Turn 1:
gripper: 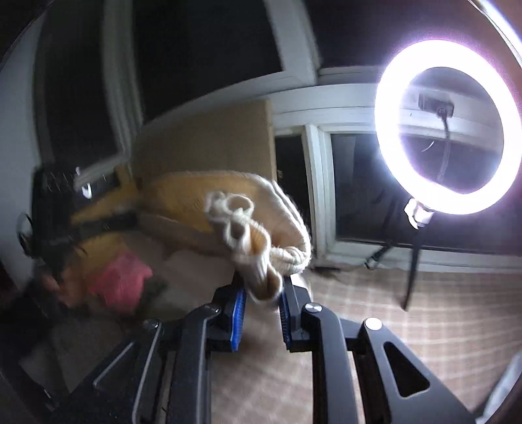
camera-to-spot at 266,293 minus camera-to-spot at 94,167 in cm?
-45.5
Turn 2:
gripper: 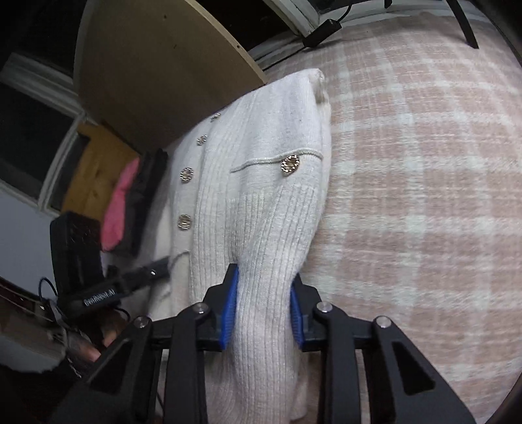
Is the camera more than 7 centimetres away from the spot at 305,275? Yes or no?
yes
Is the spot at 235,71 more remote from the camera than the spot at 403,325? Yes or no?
yes
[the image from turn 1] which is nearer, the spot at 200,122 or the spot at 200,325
spot at 200,325
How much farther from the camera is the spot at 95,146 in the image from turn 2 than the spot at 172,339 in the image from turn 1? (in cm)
44.5
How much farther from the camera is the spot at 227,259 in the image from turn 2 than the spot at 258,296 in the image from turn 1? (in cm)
3.1
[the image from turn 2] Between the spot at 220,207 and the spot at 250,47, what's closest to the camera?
spot at 220,207
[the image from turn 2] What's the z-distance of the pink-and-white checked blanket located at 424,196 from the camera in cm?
9.5
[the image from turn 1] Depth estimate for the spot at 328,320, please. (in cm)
6.9
